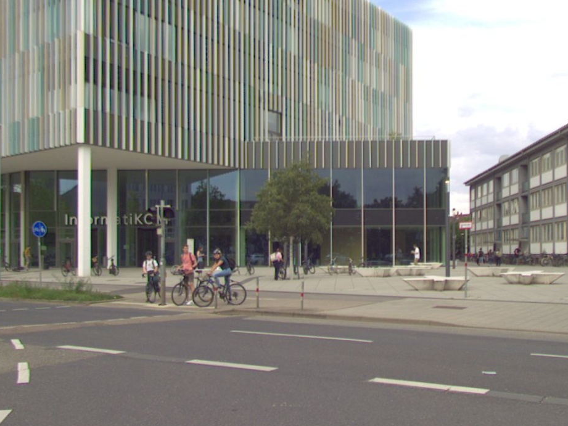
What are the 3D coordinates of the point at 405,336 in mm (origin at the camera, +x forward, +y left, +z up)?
(11442, -2313, -2284)

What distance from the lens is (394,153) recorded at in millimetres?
49382

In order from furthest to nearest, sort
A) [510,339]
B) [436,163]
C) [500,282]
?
1. [436,163]
2. [500,282]
3. [510,339]

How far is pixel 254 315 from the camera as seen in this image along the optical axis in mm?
16732

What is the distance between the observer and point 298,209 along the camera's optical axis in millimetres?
29099

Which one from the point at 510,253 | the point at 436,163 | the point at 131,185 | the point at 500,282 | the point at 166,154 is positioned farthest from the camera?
the point at 510,253

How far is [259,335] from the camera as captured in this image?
11.6 m

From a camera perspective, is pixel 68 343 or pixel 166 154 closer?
pixel 68 343

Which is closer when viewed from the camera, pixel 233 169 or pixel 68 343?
pixel 68 343

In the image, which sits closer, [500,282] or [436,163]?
[500,282]

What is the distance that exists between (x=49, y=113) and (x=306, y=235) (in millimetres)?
20513

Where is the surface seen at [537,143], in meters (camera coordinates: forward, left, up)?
(56.53, -23.70, 6.30)

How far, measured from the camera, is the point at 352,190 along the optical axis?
4966 centimetres

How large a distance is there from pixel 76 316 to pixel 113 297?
517 centimetres

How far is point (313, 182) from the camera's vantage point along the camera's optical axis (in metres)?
30.7

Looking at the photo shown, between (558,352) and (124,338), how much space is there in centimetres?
751

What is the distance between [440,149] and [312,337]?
4022 cm

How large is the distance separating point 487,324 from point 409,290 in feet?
29.1

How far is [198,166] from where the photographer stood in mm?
48535

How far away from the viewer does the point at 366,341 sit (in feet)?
34.9

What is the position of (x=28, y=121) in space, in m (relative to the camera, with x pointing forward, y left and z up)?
(42.46, 16.94, 5.86)

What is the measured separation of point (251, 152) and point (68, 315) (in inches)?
1339

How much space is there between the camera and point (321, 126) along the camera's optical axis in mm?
59449
